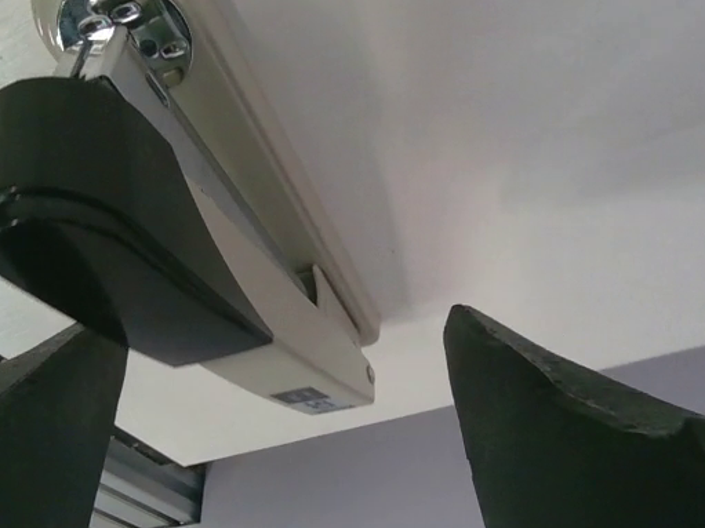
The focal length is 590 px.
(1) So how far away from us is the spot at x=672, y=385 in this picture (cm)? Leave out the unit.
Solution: 27.1
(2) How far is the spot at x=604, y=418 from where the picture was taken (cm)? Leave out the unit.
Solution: 8.3
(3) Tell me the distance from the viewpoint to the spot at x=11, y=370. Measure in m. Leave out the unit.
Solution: 0.094
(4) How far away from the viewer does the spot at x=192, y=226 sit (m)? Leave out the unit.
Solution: 0.099
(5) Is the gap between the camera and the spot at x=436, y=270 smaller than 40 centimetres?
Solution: yes
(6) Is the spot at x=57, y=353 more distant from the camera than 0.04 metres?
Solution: yes
